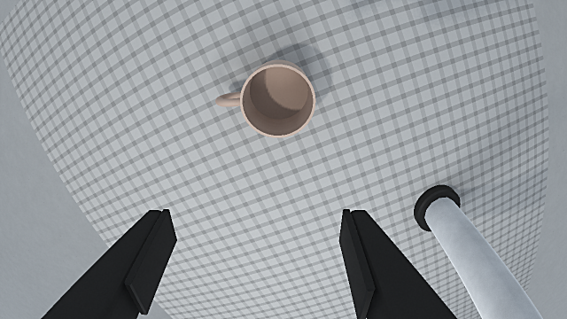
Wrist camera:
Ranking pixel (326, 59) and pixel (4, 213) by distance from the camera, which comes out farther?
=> In terms of distance to the camera, between pixel (326, 59) and pixel (4, 213) the larger belongs to pixel (4, 213).
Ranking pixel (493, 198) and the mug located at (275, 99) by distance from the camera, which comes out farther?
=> In terms of distance to the camera, between pixel (493, 198) and the mug located at (275, 99) the larger belongs to pixel (493, 198).
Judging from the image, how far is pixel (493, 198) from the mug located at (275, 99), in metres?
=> Measured in 3D, the distance from pixel (493, 198) to the mug located at (275, 99) is 0.465 meters.
